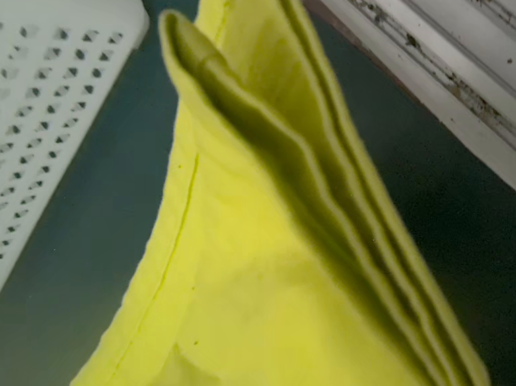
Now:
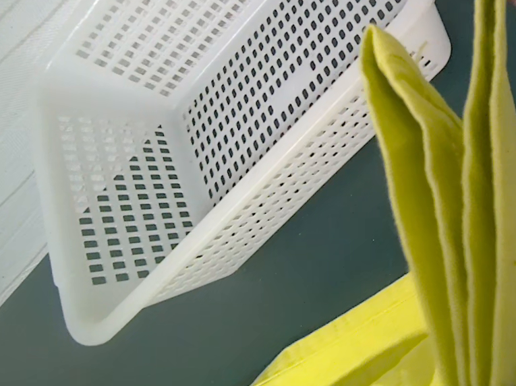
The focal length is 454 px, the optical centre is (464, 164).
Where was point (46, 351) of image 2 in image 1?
out of view
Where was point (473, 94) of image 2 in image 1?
moved
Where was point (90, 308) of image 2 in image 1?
out of view
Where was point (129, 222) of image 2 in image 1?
out of view
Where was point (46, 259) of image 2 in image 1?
out of view
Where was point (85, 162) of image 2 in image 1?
out of view
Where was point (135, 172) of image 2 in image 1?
out of view
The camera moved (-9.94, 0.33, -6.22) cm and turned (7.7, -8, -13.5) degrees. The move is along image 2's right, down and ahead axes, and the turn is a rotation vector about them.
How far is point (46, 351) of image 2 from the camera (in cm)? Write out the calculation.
In image 1: out of view, so can't triangulate
Depth by eye ≈ 50.9 cm
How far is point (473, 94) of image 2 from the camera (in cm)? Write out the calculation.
In image 1: it moved, so can't triangulate
Depth by eye ≈ 9.0 cm
